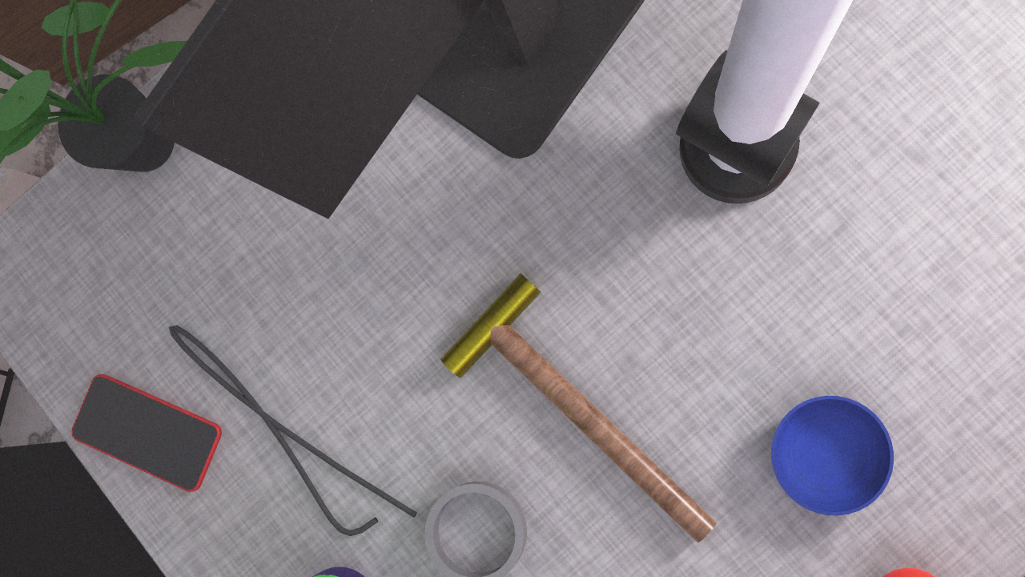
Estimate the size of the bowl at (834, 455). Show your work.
Physical span ≈ 10.2 cm
Endpoints: (771, 455), (893, 455)
Apparent span = 893 − 771 = 122 px
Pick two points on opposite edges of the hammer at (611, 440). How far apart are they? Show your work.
Physical span ≈ 28.1 cm
Endpoints: (479, 316), (709, 531)
Apparent span = √((709 − 479)² + (531 − 316)²) = 315 px
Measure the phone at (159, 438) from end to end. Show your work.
Physical span ≈ 14.5 cm
Endpoints: (82, 404), (210, 461)
Apparent span = √((210 − 82)² + (461 − 404)²) = 140 px
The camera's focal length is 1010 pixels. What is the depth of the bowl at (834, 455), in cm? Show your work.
Depth = focal length × physical span / apparent span = 1010 × 10.2 / 122 = 84.4 cm
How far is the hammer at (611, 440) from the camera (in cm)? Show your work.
Depth = focal length × physical span / apparent span = 1010 × 28.1 / 315 = 90.1 cm
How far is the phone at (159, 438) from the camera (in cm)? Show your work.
Depth = focal length × physical span / apparent span = 1010 × 14.5 / 140 = 104.6 cm
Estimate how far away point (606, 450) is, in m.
0.910
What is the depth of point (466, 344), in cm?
93.3
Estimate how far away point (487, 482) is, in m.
0.941
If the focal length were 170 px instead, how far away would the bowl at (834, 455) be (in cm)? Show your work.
Depth = focal length × physical span / apparent span = 170 × 10.2 / 122 = 14.2 cm
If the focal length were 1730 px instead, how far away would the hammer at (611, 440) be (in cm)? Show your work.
Depth = focal length × physical span / apparent span = 1730 × 28.1 / 315 = 154.3 cm
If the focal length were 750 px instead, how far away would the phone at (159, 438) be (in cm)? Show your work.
Depth = focal length × physical span / apparent span = 750 × 14.5 / 140 = 77.7 cm
